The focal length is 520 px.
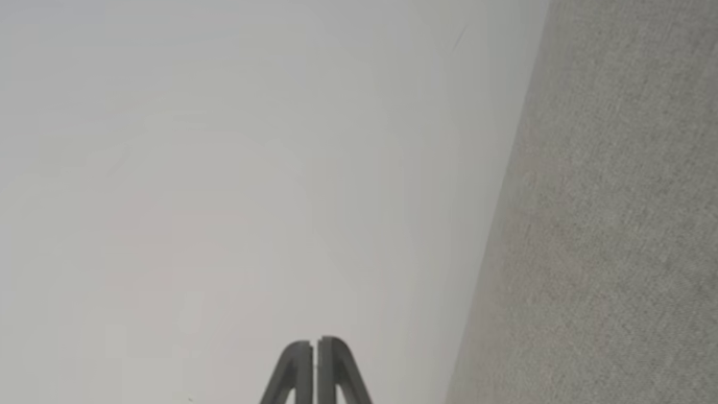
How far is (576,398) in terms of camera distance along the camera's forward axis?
25.4 cm

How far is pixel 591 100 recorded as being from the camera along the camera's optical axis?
28.0cm

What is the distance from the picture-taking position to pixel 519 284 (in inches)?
13.45

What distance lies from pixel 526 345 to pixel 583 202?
0.098 metres

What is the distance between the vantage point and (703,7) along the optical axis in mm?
204

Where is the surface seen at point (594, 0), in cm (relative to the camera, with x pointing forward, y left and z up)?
(29.1, -12.0, 10.3)

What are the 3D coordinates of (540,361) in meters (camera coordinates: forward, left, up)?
(0.295, -0.102, -0.091)

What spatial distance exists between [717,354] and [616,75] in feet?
0.444

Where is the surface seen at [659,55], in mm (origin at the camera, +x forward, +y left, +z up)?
(228, -121, 58)

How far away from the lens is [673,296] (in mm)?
199

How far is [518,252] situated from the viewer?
13.68 inches

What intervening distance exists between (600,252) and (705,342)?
74 mm

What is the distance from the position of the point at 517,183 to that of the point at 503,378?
13.2 centimetres

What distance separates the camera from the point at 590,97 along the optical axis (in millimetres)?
281

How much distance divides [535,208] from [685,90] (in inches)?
5.12

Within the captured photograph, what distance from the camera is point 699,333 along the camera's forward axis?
0.184m

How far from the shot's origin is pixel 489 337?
0.385 m
